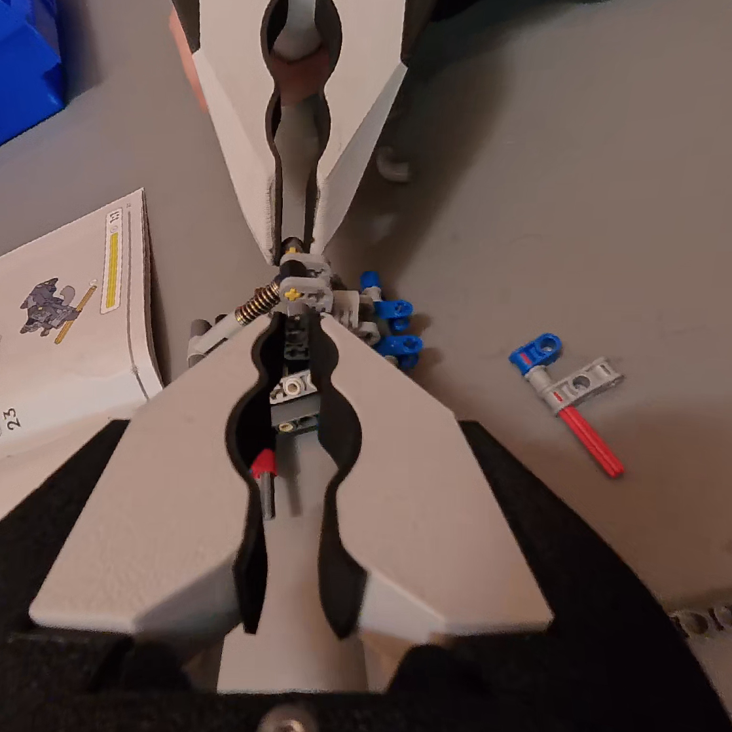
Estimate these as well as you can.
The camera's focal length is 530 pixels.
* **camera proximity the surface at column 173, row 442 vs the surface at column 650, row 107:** the surface at column 173, row 442
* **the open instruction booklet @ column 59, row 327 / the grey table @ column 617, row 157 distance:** 24.4 cm
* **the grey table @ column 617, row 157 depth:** 21.8 cm
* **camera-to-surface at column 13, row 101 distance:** 31.1 cm
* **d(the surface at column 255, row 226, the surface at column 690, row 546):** 15.1 cm
